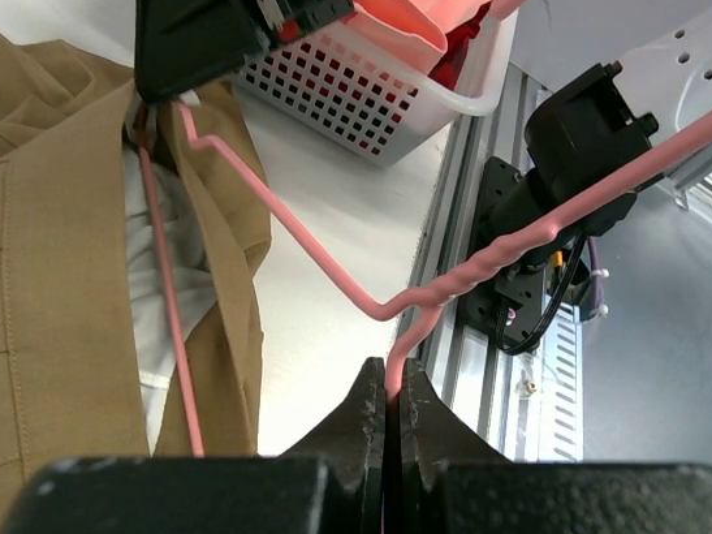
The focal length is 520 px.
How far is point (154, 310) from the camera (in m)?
0.257
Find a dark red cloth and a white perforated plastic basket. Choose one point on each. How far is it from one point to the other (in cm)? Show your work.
Dark red cloth: at (452, 68), depth ≈ 42.8 cm
White perforated plastic basket: at (336, 81), depth ≈ 34.6 cm
Difference in the image plane ≈ 9.9 cm
Depth difference = 42.8 - 34.6 = 8.2 cm
Total distance = √(difference in the image plane² + depth difference²) = √(9.9² + 8.2²) = 12.9 cm
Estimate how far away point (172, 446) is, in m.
0.236
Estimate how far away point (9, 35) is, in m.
0.321
